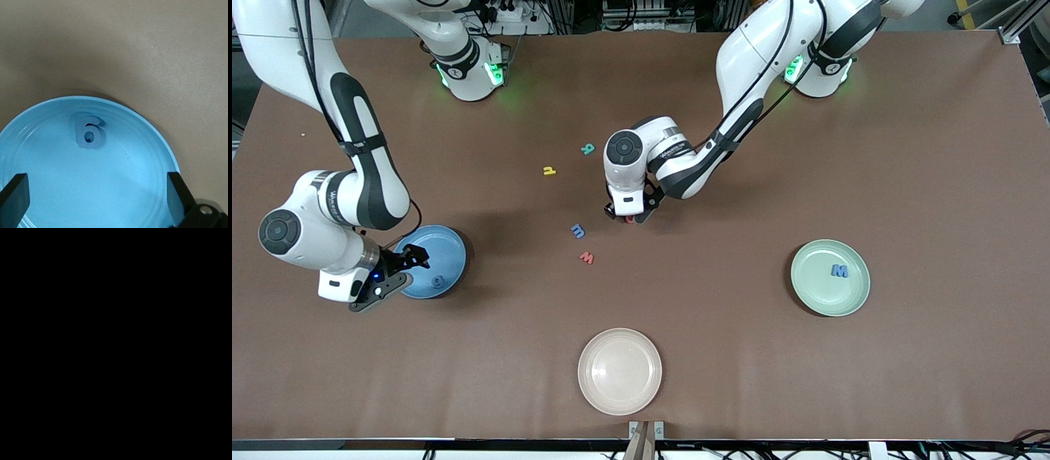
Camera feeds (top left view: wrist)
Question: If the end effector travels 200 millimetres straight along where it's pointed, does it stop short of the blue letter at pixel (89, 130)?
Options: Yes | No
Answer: No

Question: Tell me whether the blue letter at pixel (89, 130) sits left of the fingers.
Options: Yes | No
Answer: Yes

